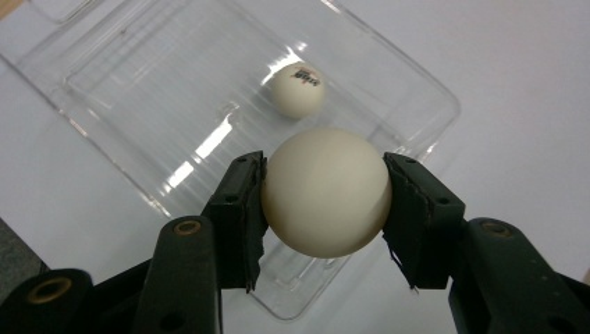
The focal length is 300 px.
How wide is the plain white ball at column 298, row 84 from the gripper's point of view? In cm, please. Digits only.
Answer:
3.6
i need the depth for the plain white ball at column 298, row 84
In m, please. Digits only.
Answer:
0.205
